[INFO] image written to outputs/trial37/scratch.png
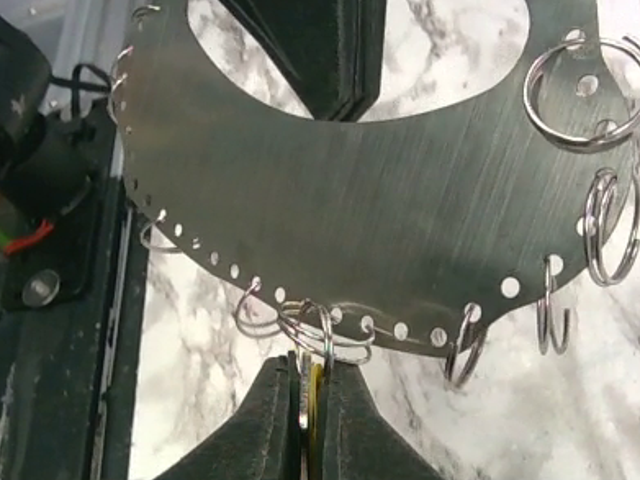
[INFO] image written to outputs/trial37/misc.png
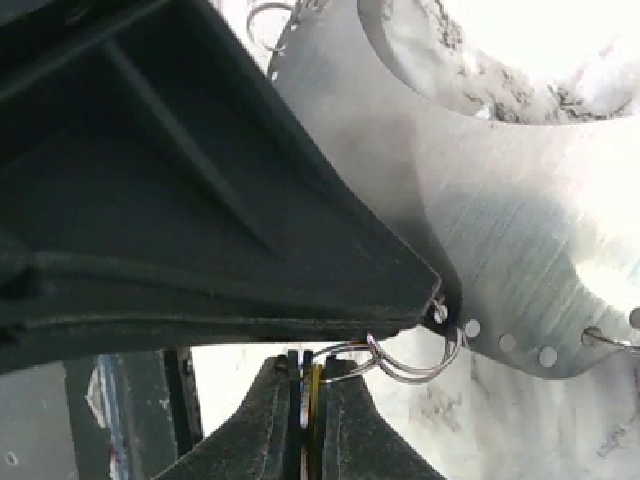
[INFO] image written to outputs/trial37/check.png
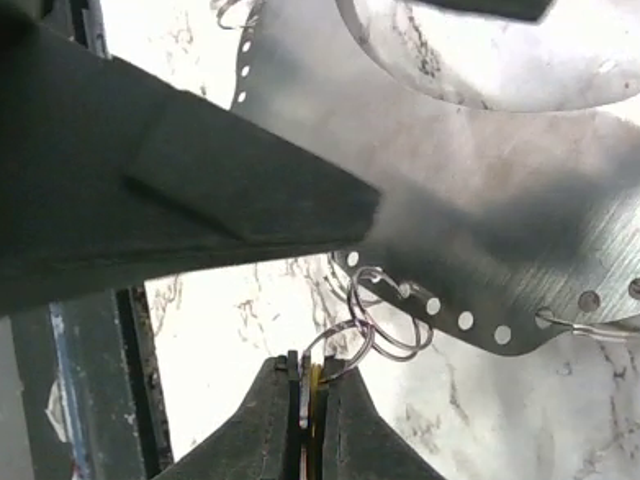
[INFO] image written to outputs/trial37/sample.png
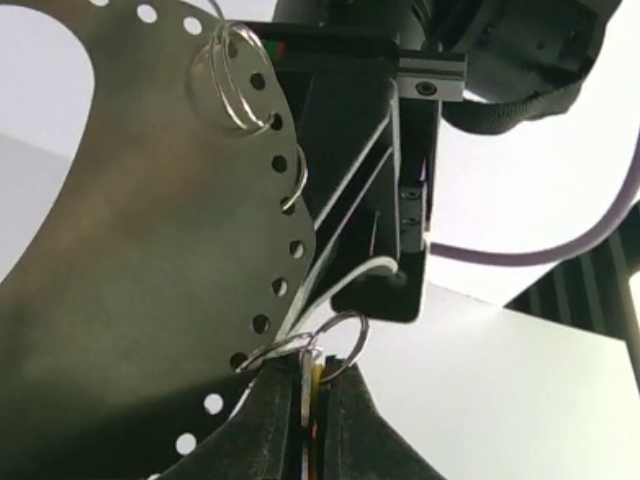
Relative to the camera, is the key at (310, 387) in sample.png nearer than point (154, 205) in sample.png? Yep
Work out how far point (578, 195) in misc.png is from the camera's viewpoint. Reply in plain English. Close to 14.5 cm.
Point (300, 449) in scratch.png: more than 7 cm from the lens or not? Yep
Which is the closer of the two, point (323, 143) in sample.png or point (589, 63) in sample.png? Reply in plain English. Point (323, 143) in sample.png.
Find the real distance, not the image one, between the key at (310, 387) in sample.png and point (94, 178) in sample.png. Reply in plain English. Just about 6.2 cm.
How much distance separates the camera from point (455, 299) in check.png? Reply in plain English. Its depth is about 14.6 cm.
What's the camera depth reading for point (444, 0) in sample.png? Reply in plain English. It's 24.8 cm away.
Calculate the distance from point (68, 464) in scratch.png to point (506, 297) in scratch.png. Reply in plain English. ~34.4 cm
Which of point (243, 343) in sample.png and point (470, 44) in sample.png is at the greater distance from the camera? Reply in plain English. Point (470, 44) in sample.png is further away.
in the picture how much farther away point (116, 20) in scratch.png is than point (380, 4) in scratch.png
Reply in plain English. Looks like 47.2 cm.
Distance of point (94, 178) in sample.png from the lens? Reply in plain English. 13.5 cm, roughly.
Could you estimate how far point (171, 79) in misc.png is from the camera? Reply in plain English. It's roughly 13.0 cm from the lens.
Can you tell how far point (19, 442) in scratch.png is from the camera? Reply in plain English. That's 40.5 cm.
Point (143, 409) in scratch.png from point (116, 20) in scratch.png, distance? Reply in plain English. It comes to 41.3 cm.
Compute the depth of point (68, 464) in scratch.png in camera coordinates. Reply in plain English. 38.8 cm or so.
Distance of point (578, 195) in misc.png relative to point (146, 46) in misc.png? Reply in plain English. My estimate is 9.7 cm.
